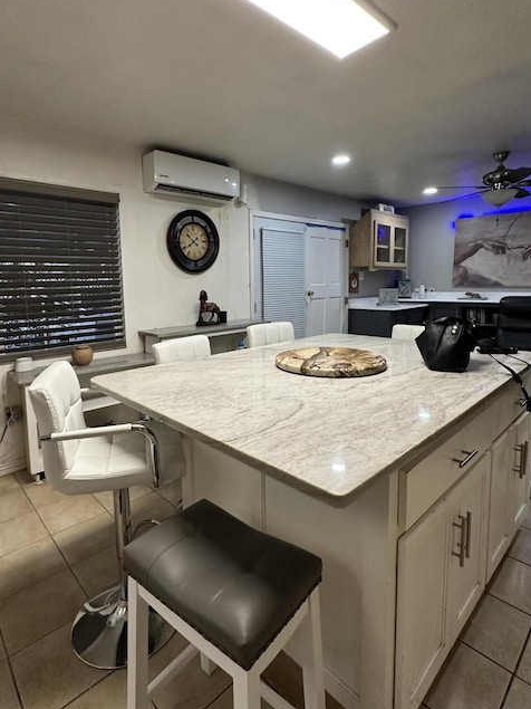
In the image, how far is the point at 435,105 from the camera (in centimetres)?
237

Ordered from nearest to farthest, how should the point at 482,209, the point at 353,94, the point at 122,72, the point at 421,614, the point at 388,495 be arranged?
the point at 388,495, the point at 421,614, the point at 122,72, the point at 353,94, the point at 482,209

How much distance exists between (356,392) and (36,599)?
1.59 m

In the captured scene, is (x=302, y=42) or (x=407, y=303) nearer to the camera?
(x=302, y=42)

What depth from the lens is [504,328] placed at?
167 inches

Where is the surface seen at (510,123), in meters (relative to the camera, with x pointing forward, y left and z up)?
(2.72, -1.78, 1.71)

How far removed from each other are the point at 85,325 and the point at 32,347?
1.31ft

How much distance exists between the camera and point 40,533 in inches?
79.8

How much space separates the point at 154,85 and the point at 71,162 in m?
1.01

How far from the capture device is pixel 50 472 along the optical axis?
1226mm

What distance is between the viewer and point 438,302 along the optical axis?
549 cm

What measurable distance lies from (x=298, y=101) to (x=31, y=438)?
9.08 ft

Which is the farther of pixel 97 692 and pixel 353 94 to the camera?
pixel 353 94

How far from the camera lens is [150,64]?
5.68 feet

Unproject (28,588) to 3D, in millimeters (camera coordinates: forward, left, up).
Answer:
(1672, 1044, -1011)

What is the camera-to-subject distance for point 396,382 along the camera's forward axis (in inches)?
58.4

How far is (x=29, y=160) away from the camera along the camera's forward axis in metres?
2.36

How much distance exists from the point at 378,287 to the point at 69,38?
531cm

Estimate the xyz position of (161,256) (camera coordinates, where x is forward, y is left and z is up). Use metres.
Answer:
(3.20, 0.94, 0.89)

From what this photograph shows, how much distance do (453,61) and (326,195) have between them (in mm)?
2961

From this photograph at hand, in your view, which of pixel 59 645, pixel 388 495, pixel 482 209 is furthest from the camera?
pixel 482 209

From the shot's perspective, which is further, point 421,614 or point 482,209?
point 482,209

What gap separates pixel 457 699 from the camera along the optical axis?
1312 millimetres
